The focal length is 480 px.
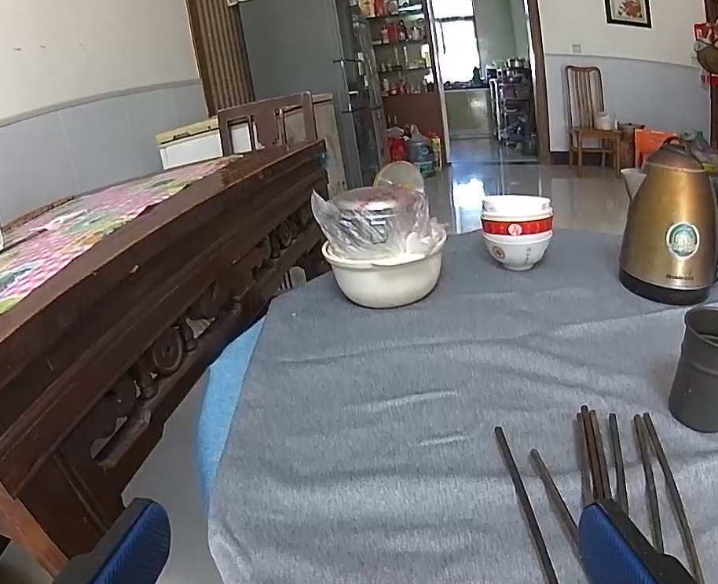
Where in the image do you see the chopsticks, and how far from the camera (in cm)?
(538, 546), 30.0 cm

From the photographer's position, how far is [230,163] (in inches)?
38.29

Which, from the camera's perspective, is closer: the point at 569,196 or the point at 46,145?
the point at 46,145

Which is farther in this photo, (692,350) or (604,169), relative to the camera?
(604,169)

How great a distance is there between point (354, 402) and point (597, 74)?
185.15 inches

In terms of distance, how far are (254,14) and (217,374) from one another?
116.24 inches

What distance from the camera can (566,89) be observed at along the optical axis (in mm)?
4123

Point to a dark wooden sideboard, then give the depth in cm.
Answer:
[73,328], 39.8 cm

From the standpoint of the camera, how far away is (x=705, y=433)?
14.46 inches

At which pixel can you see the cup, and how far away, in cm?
(713, 370), 34.4 cm

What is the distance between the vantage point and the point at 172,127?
219.2cm

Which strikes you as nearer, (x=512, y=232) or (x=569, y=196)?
(x=512, y=232)

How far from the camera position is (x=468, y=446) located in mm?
418

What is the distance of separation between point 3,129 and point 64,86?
35.6 centimetres

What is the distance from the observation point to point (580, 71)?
3961 millimetres

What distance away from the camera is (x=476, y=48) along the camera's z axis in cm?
443.3

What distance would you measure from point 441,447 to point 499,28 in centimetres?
497.2

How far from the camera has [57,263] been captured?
1.608 feet

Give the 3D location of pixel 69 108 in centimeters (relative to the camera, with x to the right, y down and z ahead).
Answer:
(-108.9, -74.2, 150.8)

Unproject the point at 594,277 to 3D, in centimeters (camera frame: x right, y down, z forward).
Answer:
(37.0, -3.3, 70.1)
